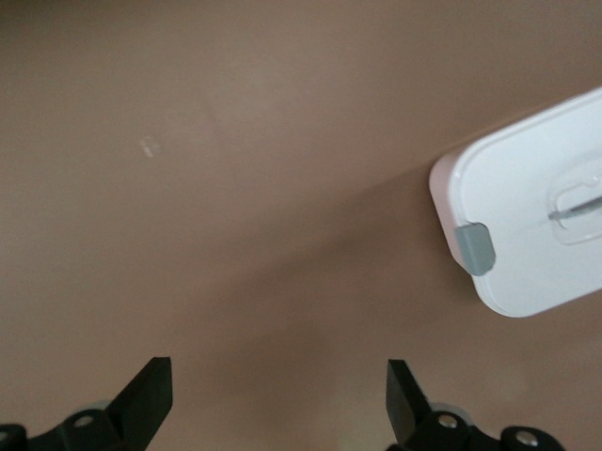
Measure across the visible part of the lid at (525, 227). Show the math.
True size ≈ 24.5 cm
Edges: (525, 119), (525, 315)
Size in pixels = 315 − 119 = 196 px
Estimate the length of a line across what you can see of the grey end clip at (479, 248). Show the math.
True size ≈ 3.7 cm
Edges: (461, 253), (492, 245)
Size in pixels = √((492 − 461)² + (253 − 245)²) = 32 px
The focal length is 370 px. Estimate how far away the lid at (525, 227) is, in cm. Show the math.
Depth = focal length × true size ÷ size in pixels = 370 × 24.5 ÷ 196 = 46.2 cm
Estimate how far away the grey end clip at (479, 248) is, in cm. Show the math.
Depth = focal length × true size ÷ size in pixels = 370 × 3.7 ÷ 32 = 42.8 cm
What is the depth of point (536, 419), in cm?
68.0
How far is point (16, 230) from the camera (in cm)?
53.7
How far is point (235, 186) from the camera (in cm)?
54.4
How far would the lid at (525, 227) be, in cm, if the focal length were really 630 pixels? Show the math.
Depth = focal length × true size ÷ size in pixels = 630 × 24.5 ÷ 196 = 78.8 cm
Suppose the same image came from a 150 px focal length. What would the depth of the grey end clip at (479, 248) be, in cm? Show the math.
Depth = focal length × true size ÷ size in pixels = 150 × 3.7 ÷ 32 = 17.3 cm
